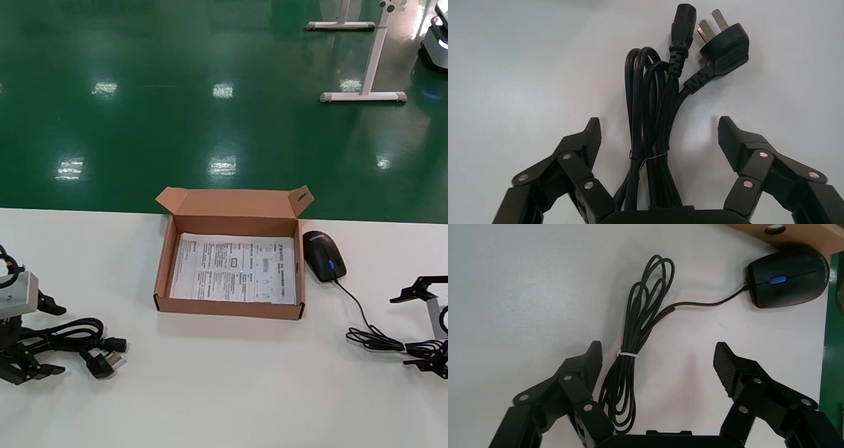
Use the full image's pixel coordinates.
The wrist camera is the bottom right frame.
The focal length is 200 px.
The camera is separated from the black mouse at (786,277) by 0.201 meters.
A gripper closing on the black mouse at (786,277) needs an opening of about 0.056 meters.
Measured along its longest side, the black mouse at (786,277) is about 0.081 meters.
